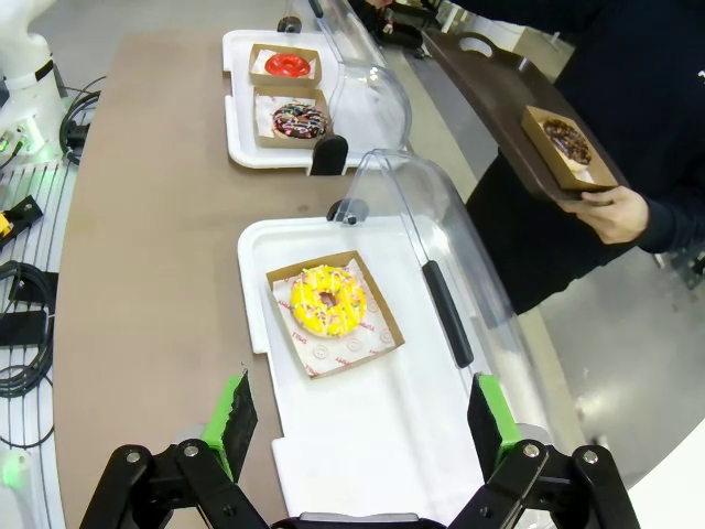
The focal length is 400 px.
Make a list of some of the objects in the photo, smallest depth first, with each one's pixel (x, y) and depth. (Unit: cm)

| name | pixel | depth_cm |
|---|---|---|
| clear plastic dome lid | [410, 193] | 40.8 |
| cardboard donut box | [597, 177] | 42.4 |
| white plastic tray | [390, 433] | 44.3 |
| chocolate sprinkle donut | [567, 139] | 44.5 |
| cardboard donut box | [299, 338] | 46.7 |
| yellow frosted donut | [327, 301] | 48.9 |
| white plastic tray | [242, 147] | 59.4 |
| chocolate sprinkle donut | [294, 120] | 62.0 |
| clear plastic dome lid | [369, 106] | 66.9 |
| cardboard donut box | [264, 85] | 68.5 |
| red glazed donut | [291, 65] | 72.5 |

